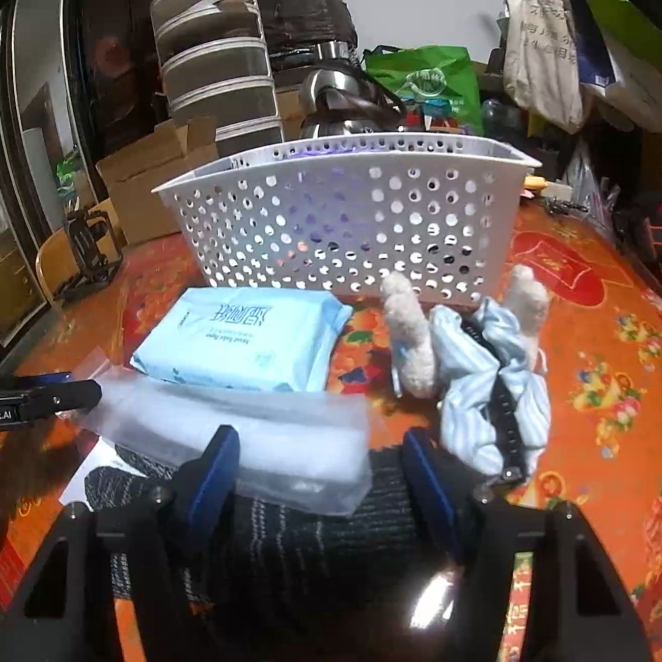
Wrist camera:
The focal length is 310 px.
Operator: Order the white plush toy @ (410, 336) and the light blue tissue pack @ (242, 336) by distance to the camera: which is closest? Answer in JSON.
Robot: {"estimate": "white plush toy"}
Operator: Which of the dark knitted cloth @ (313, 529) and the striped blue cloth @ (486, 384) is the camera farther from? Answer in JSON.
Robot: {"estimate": "striped blue cloth"}
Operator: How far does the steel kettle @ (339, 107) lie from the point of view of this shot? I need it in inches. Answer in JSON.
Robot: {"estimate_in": 13.4}
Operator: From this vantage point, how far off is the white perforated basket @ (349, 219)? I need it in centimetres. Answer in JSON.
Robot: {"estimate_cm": 19.0}
